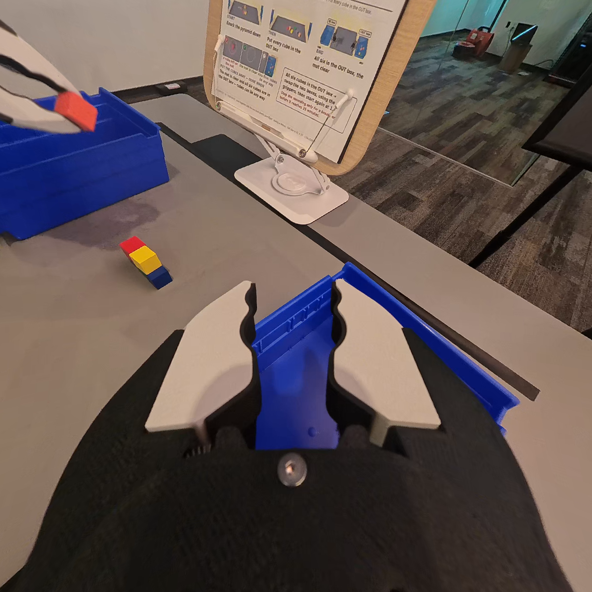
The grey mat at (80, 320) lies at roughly 13.1 inches from the camera.
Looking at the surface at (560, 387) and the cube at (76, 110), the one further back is the surface at (560, 387).
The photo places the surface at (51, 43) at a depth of 73.5 inches.
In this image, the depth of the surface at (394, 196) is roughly 73.0 inches.
